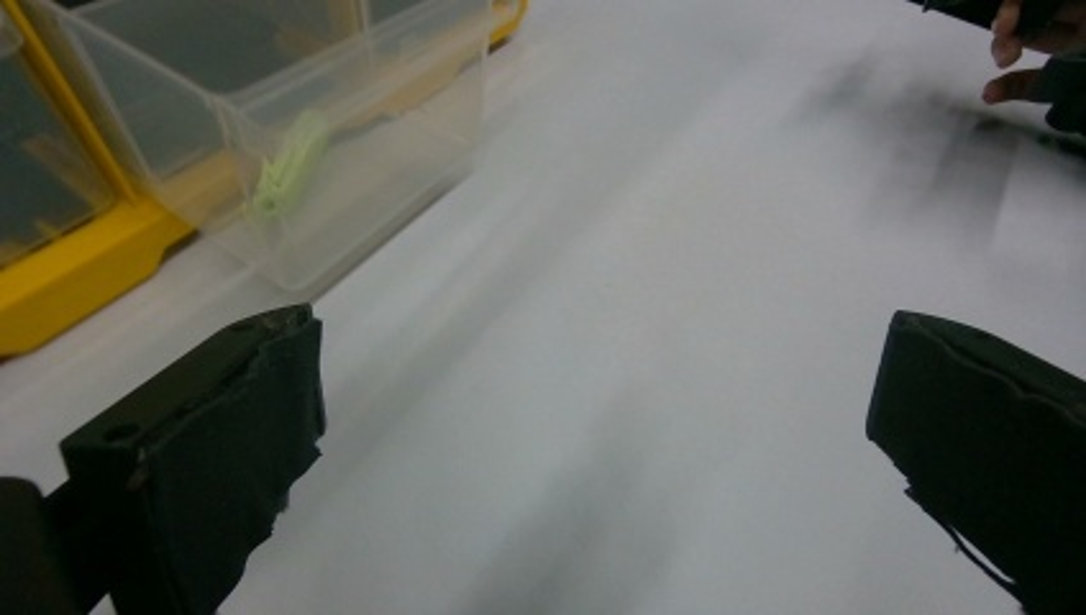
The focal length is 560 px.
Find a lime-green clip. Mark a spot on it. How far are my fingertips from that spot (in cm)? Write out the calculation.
Where the fingertips would meet: at (593, 339), depth ~ 11.2 cm
Lime-green clip: at (288, 172), depth ~ 15.9 cm
Ahead = object depth - fingertip depth = 15.9 - 11.2 = 4.7 cm
Right of the fingertips ~ -8.3 cm
Down from the fingertips ~ -4.5 cm
Straight-line distance = sqrt(ahead**2 + right**2 + down**2) = sqrt(4.7**2 + (-8.3)**2 + (-4.5)**2) = 10.5 cm
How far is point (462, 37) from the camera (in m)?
0.19
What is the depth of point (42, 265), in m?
0.19
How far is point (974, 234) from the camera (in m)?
0.30
